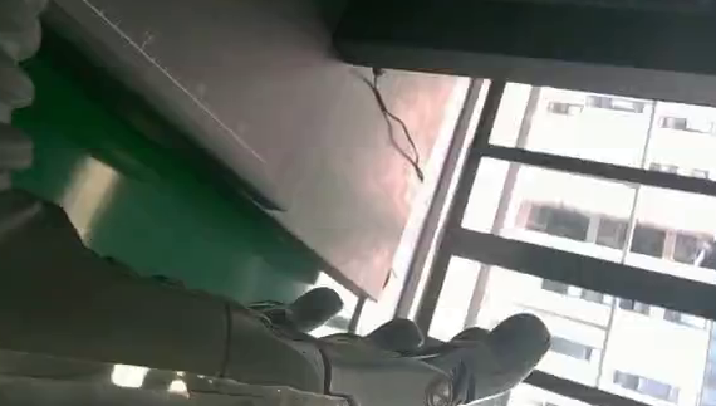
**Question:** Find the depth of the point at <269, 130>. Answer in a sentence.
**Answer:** Its depth is about 42.4 cm.

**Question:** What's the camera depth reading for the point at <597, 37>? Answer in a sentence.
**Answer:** Its depth is about 37.9 cm.

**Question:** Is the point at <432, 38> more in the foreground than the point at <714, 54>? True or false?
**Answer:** False.

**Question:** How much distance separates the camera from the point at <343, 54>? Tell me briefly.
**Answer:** Close to 49.1 cm.

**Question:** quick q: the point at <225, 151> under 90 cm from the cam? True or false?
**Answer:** True.

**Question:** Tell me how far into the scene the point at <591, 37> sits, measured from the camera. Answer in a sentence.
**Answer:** The camera is 38.1 cm from the point at <591, 37>.

